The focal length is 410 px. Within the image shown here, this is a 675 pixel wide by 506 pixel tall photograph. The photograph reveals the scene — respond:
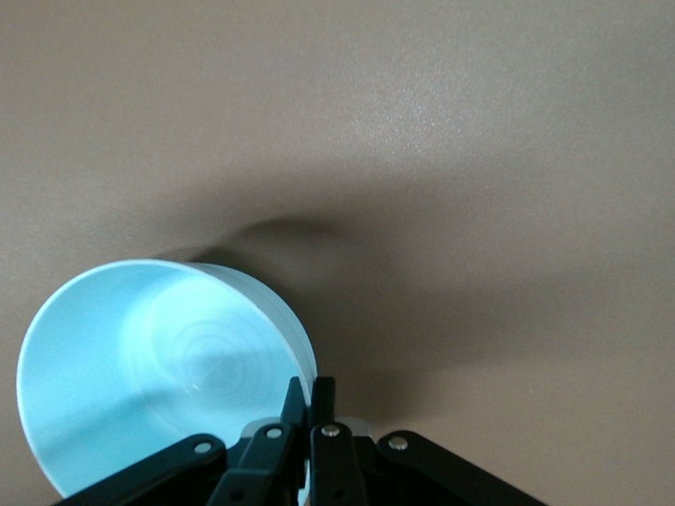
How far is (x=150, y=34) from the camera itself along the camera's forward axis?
16.5 cm

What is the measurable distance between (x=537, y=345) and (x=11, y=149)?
248 mm

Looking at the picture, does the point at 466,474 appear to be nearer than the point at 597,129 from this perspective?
Yes

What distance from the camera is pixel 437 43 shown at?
0.157 m

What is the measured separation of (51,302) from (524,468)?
21.0 centimetres

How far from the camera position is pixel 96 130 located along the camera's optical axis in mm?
175

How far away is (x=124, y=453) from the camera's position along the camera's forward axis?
0.166 metres

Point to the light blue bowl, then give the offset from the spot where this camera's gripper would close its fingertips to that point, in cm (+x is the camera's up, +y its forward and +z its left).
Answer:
[158,358], offset (1.2, 2.0, 7.2)

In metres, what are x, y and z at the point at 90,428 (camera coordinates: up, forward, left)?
(-0.070, 0.162, 0.100)

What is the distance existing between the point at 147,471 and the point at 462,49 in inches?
6.81

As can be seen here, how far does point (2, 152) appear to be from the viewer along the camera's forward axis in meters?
0.181

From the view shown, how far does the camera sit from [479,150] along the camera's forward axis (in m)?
0.163

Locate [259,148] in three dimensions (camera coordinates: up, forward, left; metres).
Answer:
(0.045, 0.170, 0.034)

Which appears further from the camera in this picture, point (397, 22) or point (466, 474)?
point (397, 22)

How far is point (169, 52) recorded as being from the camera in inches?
6.53

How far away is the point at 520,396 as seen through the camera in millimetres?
183

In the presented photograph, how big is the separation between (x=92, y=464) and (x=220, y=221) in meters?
0.107
